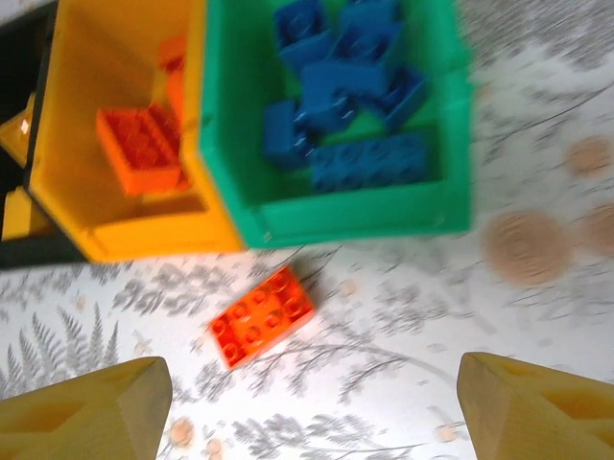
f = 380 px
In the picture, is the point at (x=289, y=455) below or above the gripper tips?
below
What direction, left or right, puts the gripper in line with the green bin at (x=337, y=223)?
right
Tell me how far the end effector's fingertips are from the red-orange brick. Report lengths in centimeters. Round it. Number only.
13
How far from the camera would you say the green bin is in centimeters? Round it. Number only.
19
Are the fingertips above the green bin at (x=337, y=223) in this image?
no
